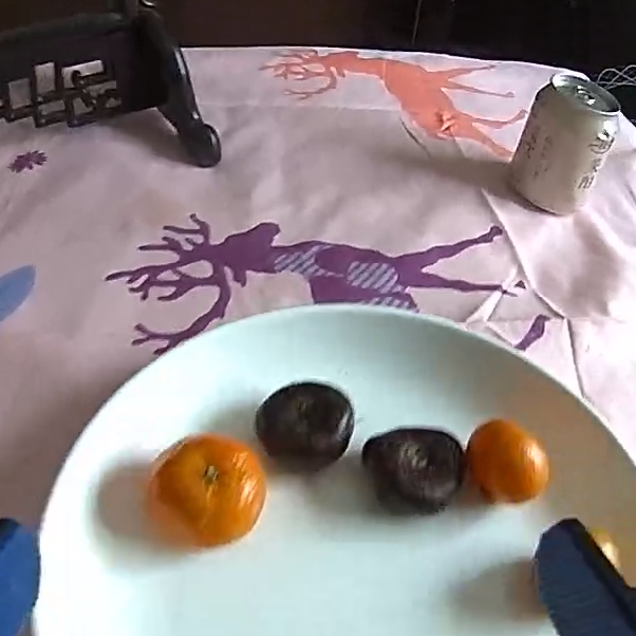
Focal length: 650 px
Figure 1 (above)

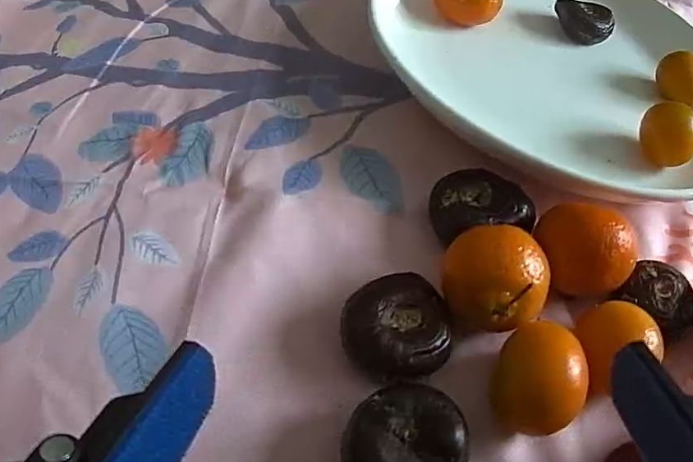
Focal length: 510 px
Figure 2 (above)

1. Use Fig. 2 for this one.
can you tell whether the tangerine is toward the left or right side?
right
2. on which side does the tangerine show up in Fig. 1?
left
